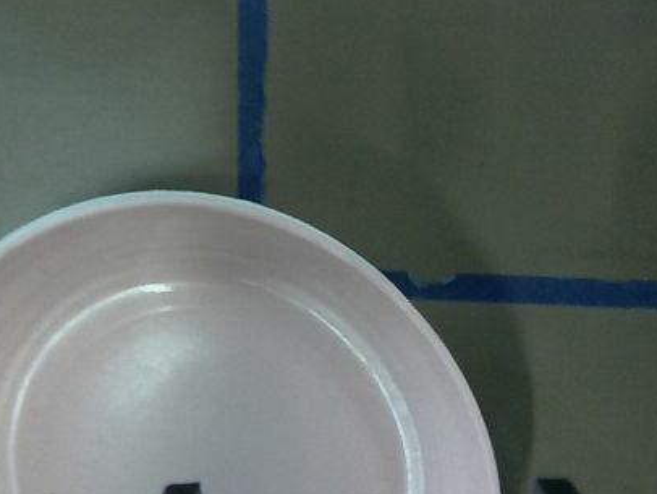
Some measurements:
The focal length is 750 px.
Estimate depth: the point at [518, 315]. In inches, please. The camera is 10.4 in from the point at [518, 315].
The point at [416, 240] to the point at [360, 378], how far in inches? Close to 2.0 in.
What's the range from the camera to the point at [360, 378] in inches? Its depth is about 10.2 in.
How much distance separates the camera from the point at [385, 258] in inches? Maybe 10.3 in.
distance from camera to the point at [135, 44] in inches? Estimated at 9.9 in.
